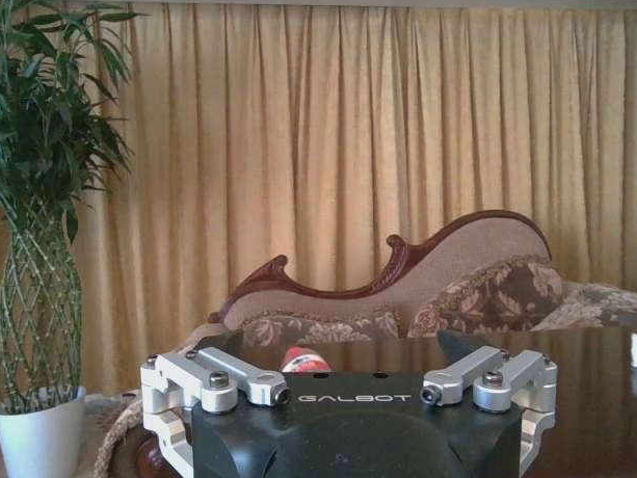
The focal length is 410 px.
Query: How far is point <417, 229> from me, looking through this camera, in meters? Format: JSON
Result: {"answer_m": 2.58}
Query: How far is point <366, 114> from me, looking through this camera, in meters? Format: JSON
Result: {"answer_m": 2.51}
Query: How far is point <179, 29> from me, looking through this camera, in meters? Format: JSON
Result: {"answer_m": 2.40}
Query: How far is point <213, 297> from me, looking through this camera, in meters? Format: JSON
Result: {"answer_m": 2.47}
